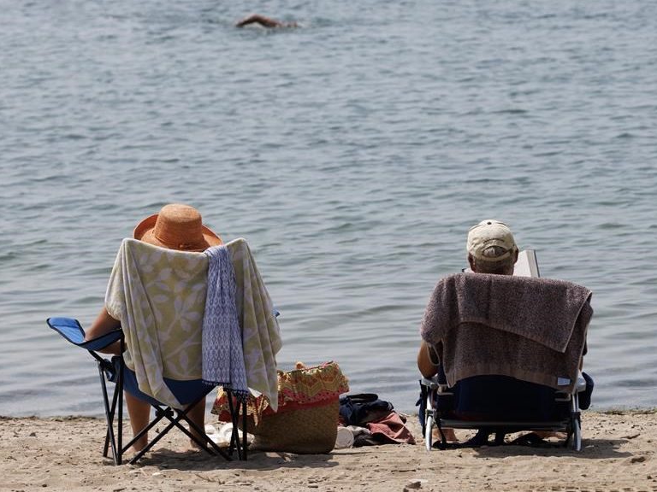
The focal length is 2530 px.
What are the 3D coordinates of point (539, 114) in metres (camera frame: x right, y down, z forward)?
(3.32, -2.07, 39.82)

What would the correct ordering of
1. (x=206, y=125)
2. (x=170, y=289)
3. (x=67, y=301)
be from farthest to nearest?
1. (x=206, y=125)
2. (x=67, y=301)
3. (x=170, y=289)

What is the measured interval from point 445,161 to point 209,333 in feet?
75.5

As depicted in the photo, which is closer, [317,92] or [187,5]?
[317,92]

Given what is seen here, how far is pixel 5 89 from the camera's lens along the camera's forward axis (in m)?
47.8

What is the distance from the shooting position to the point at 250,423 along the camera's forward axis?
11578mm

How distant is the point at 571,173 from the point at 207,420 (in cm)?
1817

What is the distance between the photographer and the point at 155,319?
10.5 meters

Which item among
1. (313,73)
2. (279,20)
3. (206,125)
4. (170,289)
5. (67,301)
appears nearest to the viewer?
(170,289)

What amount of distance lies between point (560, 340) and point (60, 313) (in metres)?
9.56

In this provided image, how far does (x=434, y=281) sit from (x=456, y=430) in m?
8.20

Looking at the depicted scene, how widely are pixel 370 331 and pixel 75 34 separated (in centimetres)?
4473

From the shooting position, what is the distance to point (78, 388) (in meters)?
15.5

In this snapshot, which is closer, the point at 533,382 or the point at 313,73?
the point at 533,382

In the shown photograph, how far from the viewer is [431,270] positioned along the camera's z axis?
22064mm

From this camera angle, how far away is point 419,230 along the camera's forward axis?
25.6m

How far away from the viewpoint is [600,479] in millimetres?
9728

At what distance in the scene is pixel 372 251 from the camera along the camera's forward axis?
23766 mm

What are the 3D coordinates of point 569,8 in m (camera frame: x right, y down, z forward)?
(6.36, -6.29, 66.70)

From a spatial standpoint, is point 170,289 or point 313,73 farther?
point 313,73

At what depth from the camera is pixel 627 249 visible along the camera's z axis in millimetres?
23238

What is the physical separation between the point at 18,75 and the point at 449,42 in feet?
34.4

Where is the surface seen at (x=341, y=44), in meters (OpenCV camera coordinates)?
(0.29, -4.48, 56.16)
